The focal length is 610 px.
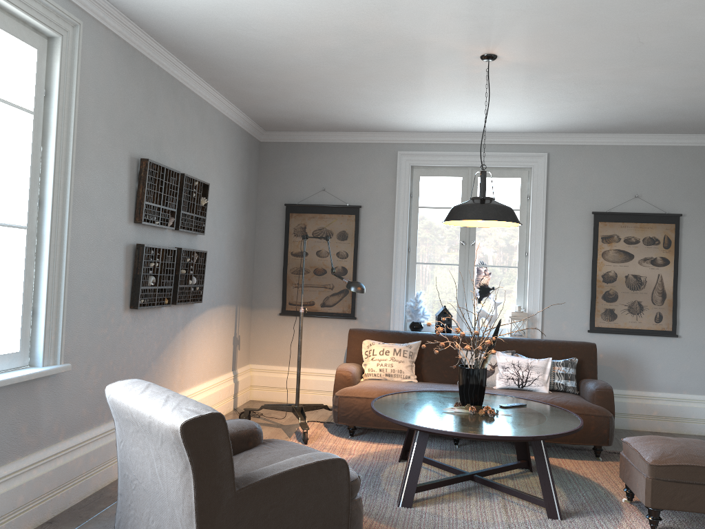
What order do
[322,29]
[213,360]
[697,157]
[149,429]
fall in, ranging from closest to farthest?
[149,429] < [322,29] < [213,360] < [697,157]

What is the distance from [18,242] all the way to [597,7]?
3.18 meters

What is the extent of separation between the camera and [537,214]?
5851 mm

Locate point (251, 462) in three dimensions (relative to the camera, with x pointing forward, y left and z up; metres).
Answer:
(2.80, 0.46, -0.93)

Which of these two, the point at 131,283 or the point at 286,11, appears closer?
the point at 286,11

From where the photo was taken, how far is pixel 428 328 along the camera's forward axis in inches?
237

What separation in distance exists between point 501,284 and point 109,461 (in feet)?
12.6

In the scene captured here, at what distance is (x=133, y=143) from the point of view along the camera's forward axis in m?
3.83

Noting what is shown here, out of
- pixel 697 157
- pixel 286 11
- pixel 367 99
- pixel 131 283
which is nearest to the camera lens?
pixel 286 11

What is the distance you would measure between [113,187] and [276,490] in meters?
2.16

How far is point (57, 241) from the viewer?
309cm

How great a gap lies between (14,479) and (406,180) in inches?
167

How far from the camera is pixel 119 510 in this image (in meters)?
2.66

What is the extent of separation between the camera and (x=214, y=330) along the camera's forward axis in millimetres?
5286

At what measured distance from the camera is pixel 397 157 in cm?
610

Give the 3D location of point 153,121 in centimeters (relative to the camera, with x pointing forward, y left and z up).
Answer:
(407, 133, 92)

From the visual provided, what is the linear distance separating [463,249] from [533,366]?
149cm

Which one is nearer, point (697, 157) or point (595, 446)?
point (595, 446)

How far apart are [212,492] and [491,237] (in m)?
4.38

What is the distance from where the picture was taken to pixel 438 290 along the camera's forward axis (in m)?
6.03

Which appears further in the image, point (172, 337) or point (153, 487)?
point (172, 337)

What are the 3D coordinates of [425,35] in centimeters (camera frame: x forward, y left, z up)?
(362, -43, 133)

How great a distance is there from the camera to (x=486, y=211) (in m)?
3.68
